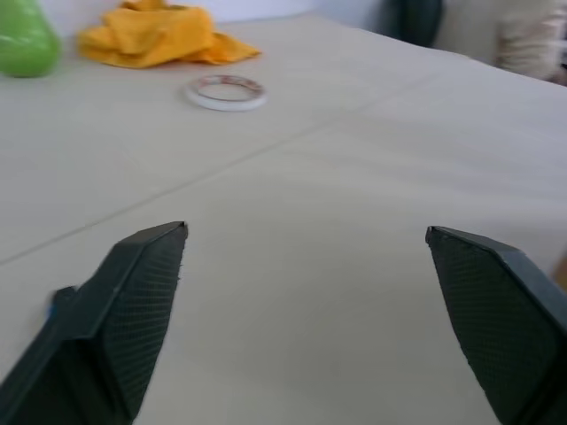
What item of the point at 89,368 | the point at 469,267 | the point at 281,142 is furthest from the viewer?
the point at 281,142

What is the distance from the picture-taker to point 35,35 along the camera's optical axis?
400 mm

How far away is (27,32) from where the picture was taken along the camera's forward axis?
1.302 feet

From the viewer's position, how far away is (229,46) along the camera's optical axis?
21.73 inches

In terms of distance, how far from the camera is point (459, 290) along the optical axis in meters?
0.085

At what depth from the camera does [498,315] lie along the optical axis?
2.76 inches

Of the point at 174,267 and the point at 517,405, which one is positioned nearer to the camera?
the point at 517,405

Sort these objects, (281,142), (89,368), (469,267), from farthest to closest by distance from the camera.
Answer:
(281,142) → (469,267) → (89,368)

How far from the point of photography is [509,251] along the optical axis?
0.073 meters

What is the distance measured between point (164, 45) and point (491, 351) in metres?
0.544

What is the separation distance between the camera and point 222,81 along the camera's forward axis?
0.479 meters

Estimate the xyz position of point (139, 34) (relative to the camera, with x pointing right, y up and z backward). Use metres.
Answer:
(-0.205, 0.258, -0.496)

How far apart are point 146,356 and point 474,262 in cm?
7.5

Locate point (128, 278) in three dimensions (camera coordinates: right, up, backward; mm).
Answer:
(-29, -12, -65)

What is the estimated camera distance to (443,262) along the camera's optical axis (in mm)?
94

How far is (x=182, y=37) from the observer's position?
502mm

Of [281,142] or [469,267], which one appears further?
[281,142]

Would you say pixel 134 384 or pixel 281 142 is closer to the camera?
pixel 134 384

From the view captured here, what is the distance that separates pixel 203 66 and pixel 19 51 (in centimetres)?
22.8

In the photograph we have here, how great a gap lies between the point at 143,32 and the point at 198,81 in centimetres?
12.9

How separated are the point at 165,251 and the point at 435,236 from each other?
7.4 cm

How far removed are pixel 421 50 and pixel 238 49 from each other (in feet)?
1.555

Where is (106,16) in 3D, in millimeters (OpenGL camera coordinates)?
(-247, 280, -486)
